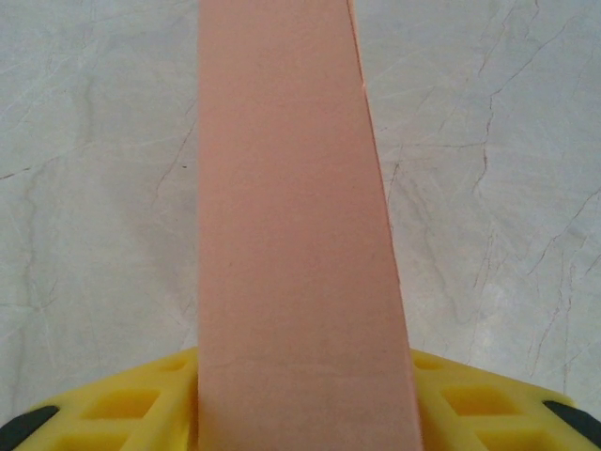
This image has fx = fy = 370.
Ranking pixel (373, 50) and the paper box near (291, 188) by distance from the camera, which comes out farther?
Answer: Pixel (373, 50).
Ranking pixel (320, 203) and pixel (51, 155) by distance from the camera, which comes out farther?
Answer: Pixel (51, 155).
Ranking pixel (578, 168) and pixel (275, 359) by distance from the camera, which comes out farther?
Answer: Pixel (578, 168).
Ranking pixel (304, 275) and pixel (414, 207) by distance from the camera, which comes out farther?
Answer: Pixel (414, 207).
